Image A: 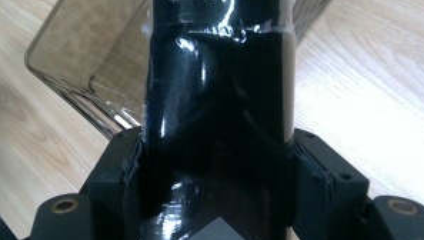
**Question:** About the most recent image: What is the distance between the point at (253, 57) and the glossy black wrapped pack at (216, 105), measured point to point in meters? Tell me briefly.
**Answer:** Straight line: 0.015 m.

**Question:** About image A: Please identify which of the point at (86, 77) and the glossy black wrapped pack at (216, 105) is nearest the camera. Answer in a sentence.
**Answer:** The closer one is the glossy black wrapped pack at (216, 105).

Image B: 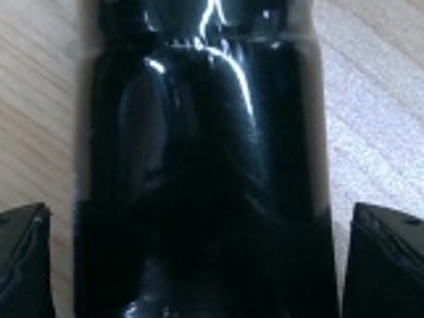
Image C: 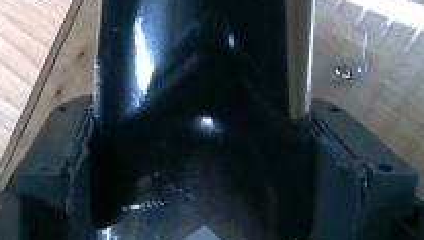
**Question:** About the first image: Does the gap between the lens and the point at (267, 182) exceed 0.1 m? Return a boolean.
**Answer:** False

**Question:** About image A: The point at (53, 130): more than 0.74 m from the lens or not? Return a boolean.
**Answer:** False

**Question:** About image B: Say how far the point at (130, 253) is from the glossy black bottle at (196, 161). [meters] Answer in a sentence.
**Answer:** I get 0.015 m.

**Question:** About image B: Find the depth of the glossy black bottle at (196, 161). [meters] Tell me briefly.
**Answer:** Maybe 0.076 m.

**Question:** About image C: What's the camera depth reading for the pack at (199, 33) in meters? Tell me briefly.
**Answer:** About 0.077 m from the camera.

